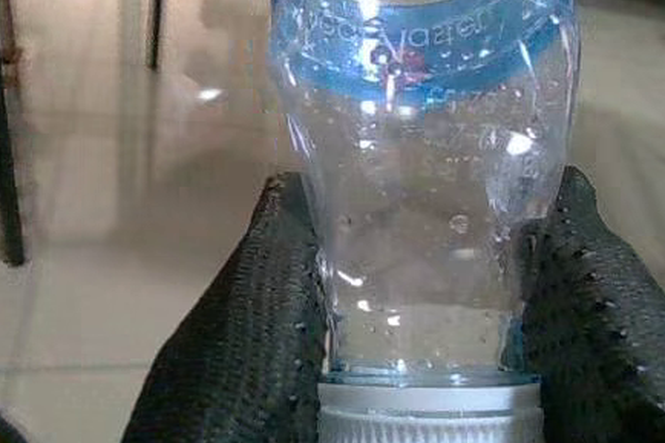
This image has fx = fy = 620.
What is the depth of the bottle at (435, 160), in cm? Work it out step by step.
Real span ≈ 3.4 cm
Edge pixels: (304, 160), (564, 160)
Span in pixels = 564 - 304 = 260 px
Depth = focal length · real span / span in pixels = 620 · 3.4 / 260 = 8.1 cm
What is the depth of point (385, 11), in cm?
8.2
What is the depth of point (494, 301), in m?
0.075
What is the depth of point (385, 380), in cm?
7.0
